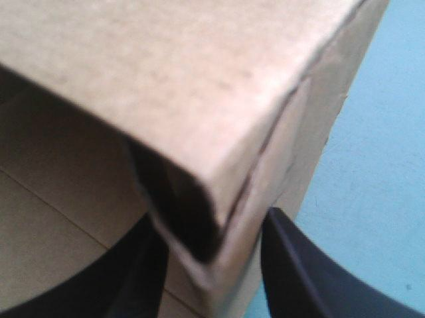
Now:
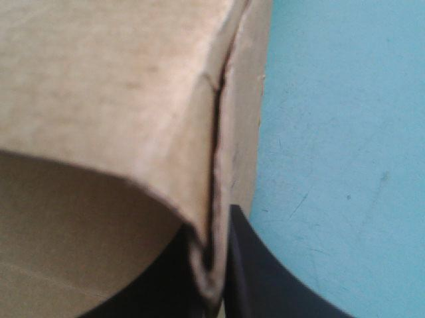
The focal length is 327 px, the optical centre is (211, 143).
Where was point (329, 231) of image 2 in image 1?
out of view
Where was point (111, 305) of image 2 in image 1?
on the gripper
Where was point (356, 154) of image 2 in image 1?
[414, 232]
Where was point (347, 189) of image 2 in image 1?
[405, 276]
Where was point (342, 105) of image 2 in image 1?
[394, 170]
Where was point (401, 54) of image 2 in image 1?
out of view
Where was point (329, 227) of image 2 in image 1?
out of view
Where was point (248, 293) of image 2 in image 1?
on the gripper
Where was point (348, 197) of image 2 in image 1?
[407, 288]
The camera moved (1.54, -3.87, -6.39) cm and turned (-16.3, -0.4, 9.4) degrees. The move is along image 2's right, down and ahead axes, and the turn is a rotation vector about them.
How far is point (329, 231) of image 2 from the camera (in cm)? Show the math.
Match in image 1: out of view, so can't triangulate
Depth by eye ≈ 28.5 cm
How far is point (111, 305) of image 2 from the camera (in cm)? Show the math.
Match in image 1: it moves with the camera, so can't triangulate
Depth by eye ≈ 6.2 cm
